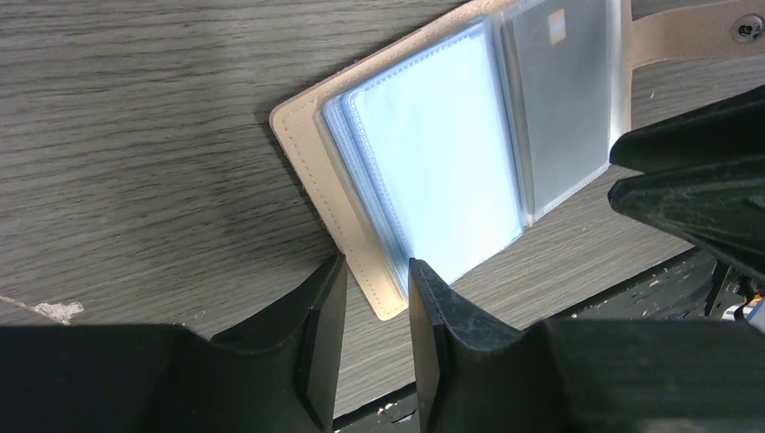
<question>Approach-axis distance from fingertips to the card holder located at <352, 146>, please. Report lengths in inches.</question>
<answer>0.7 in</answer>
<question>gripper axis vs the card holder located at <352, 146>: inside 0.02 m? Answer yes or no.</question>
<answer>no</answer>
